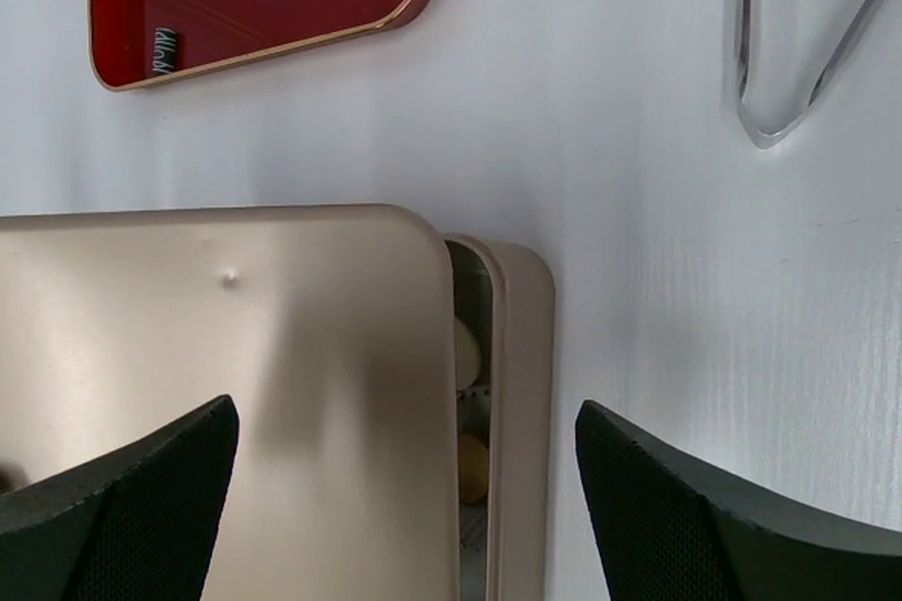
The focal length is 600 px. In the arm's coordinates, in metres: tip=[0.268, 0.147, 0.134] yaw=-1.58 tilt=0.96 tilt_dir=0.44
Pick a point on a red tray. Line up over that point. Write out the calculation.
Red tray: pixel (225, 22)
Spot straight below the gripper: (505, 392)
Error right in the image ≈ -0.189 m
Error up in the image ≈ 0.190 m
Image right, in the arm's axes = (cos(yaw), sin(yaw)) = (cos(-1.58), sin(-1.58)) = (-0.009, -1.000)
Image up, in the arm's axes = (-sin(yaw), cos(yaw)) = (1.000, -0.009)
Move = error right · image right + error up · image up = -0.189 · (-0.009, -1.000) + 0.190 · (1.000, -0.009) = (0.192, 0.187) m
Target = tip + move = (0.268, 0.147) + (0.192, 0.187) = (0.460, 0.334) m
Distance to move = √(0.192² + 0.187²) = 0.268 m
Lined up already (within 0.02 m)? 0.268 ≥ 0.02, so no
